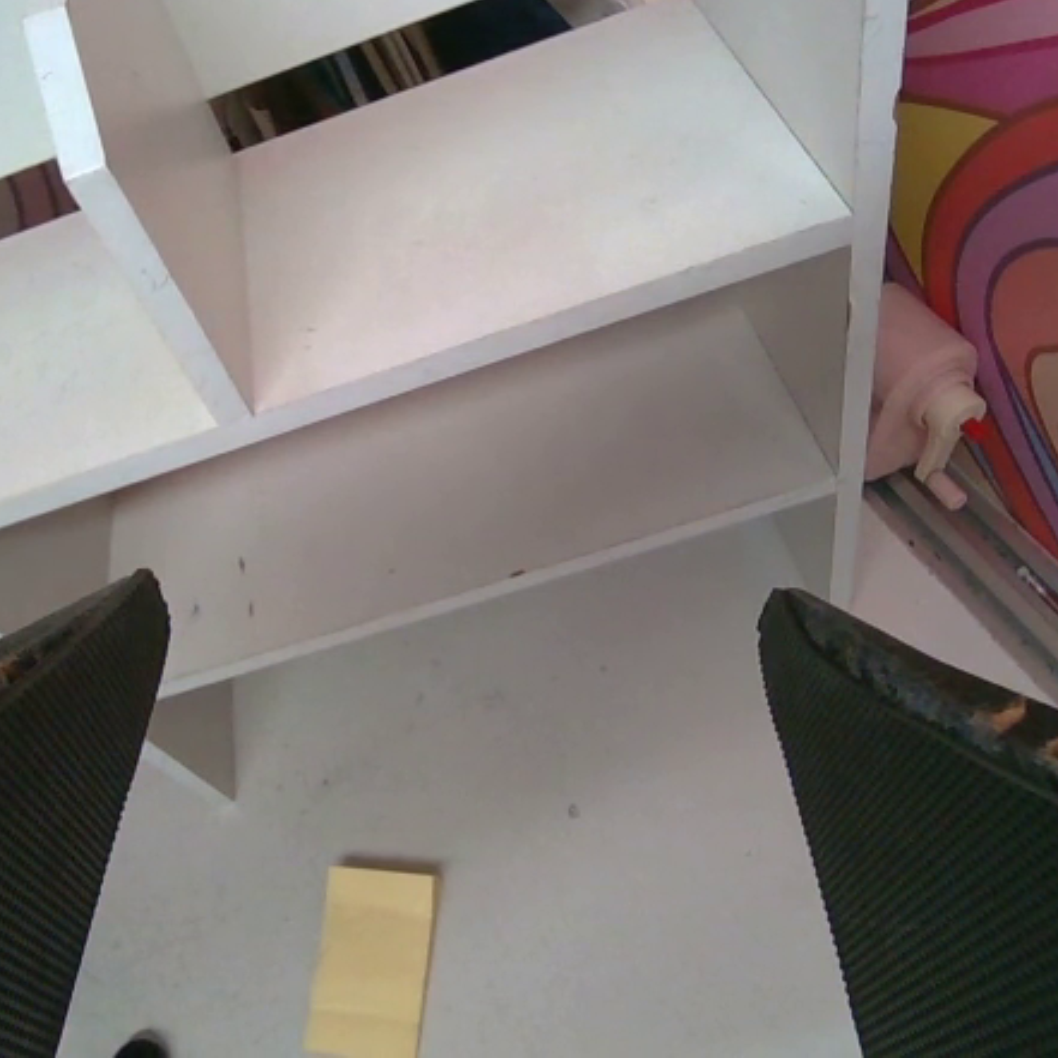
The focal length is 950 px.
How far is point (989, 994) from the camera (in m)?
0.085
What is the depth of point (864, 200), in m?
0.261
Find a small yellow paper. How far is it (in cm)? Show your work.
Location: (375, 939)
Edges: (320, 958), (425, 971)
Size in pixels = √((425 - 320)² + (971 - 958)²) = 106 px
Real size ≈ 4.9 cm
Depth = focal length · real size / size in pixels = 950 · 4.9 / 106 = 43.9 cm
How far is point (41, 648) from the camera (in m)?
0.110
